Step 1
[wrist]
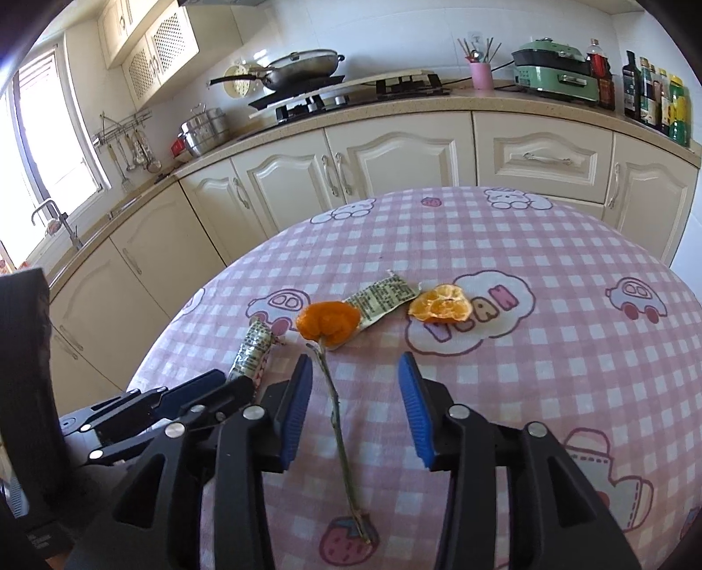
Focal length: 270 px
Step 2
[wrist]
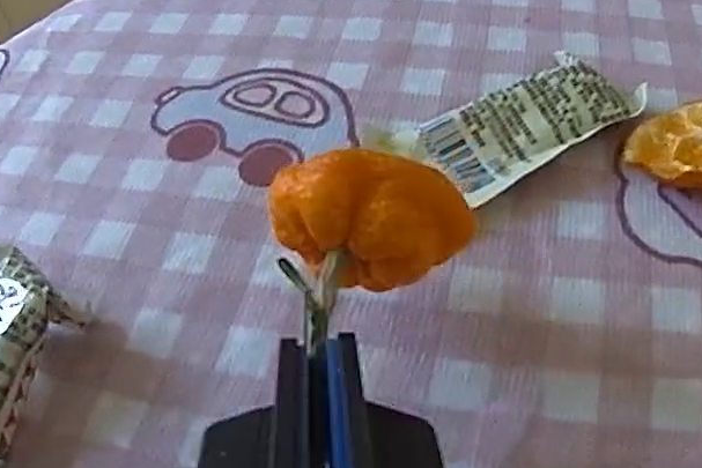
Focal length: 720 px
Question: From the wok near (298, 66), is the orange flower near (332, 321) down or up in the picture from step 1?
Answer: down

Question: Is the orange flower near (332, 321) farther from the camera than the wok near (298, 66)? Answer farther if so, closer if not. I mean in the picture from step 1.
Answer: closer

